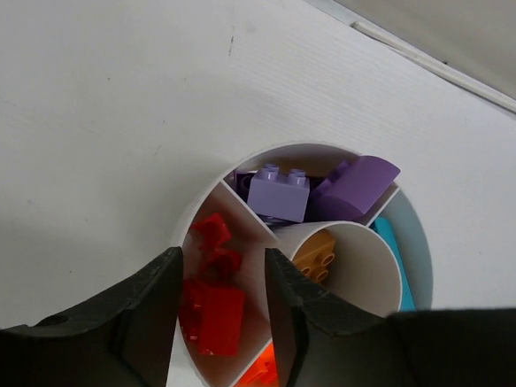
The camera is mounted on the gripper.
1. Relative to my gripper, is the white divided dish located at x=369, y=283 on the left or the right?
right
